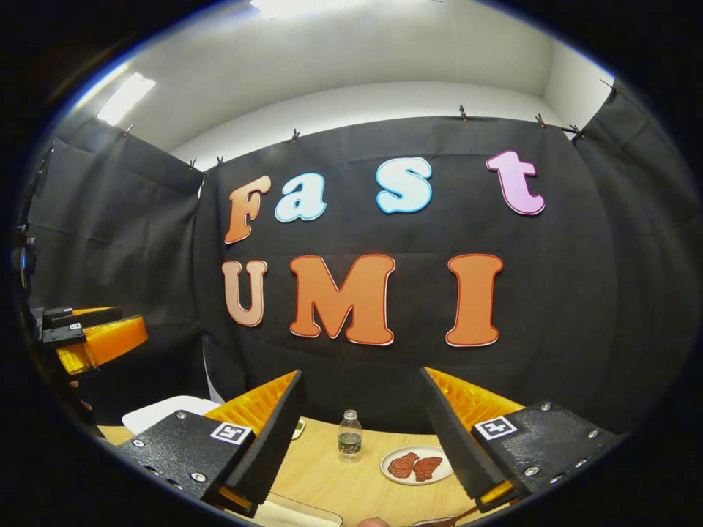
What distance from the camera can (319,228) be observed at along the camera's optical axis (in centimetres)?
82.4

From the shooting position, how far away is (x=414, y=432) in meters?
0.581

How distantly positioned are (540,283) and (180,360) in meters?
1.571

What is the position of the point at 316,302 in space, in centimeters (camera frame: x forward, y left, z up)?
(78.0, 11.8, -15.1)

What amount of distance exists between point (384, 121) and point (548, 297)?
3.217ft

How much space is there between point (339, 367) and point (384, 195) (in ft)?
2.217

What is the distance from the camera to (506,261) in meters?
0.599

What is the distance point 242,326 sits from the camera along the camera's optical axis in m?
0.904

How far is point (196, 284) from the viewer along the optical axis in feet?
3.113

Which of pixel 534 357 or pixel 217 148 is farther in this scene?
pixel 217 148

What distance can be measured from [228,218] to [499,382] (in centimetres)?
132.8

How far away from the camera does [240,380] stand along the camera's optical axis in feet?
2.882

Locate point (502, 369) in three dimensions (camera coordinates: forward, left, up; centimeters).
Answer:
(54.0, -46.4, -37.1)

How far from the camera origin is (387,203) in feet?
2.467

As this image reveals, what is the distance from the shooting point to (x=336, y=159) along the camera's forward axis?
2.811 feet

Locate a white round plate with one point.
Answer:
[416,465]

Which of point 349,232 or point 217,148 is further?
point 217,148

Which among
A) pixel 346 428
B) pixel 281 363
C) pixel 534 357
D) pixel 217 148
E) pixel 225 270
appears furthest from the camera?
pixel 217 148
